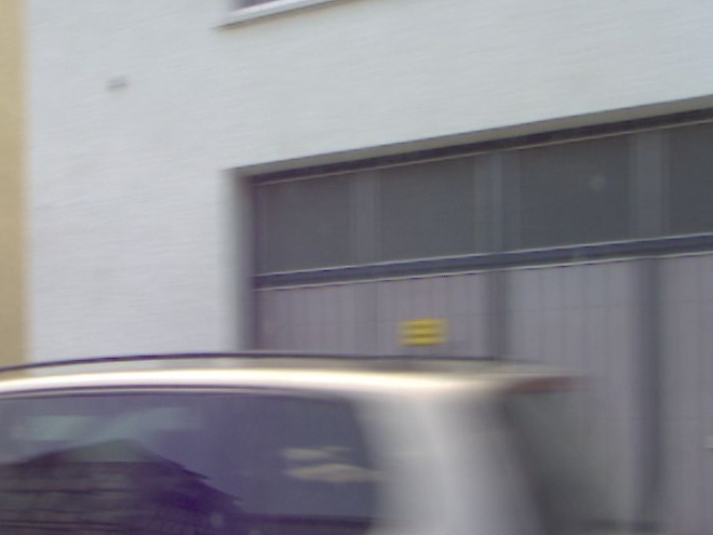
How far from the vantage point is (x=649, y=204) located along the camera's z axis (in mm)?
8336

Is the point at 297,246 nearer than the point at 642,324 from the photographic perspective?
No

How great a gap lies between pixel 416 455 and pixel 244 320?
6782mm

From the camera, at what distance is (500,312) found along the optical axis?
341 inches

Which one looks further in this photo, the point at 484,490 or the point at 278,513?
the point at 278,513

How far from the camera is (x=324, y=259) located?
9314 millimetres

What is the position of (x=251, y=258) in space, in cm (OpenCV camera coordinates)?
(-95, -8, 955)

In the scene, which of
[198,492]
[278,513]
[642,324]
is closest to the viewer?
[278,513]

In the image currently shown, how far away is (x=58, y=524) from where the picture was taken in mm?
3452

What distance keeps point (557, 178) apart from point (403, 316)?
1.56 meters

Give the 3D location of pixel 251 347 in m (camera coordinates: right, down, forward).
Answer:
(-0.95, 0.68, 9.46)

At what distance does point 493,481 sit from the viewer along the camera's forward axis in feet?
9.05

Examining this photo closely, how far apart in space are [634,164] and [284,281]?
9.58 feet

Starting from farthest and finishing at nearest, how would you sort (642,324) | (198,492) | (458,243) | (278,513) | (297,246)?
(297,246), (458,243), (642,324), (198,492), (278,513)

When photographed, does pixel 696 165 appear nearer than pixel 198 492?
No

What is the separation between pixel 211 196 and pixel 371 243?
1.46 m

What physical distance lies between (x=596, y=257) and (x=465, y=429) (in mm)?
5889

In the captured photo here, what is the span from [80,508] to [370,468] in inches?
39.9

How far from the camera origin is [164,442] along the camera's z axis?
3070 mm

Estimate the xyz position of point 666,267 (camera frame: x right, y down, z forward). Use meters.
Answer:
(2.20, 0.03, 8.25)

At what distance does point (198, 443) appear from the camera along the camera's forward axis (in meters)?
4.46

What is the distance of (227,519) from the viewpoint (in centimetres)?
280

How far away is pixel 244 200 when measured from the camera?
31.4 feet
